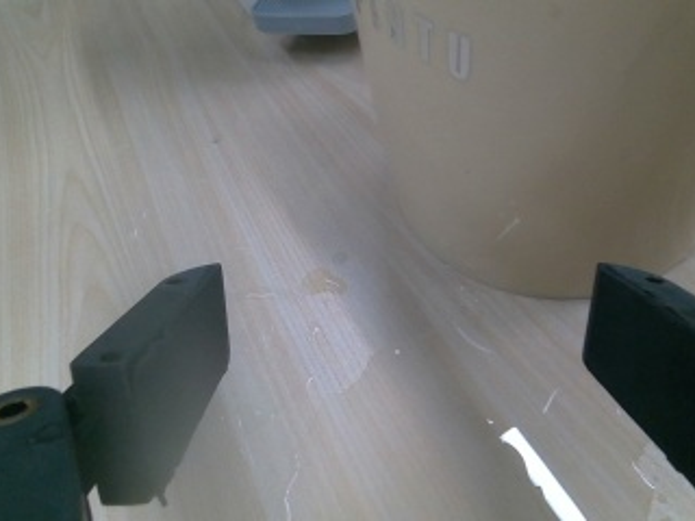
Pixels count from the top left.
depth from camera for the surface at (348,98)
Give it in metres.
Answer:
Somewhere near 0.260 m.
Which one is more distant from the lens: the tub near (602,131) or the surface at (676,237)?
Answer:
The surface at (676,237) is further away.
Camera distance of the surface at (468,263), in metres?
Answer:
Close to 0.178 m.
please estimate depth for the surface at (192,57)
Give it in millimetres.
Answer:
310 mm from the camera.
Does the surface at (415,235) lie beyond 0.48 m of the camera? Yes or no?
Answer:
No.
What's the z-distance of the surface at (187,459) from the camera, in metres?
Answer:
The surface at (187,459) sits about 0.162 m away.
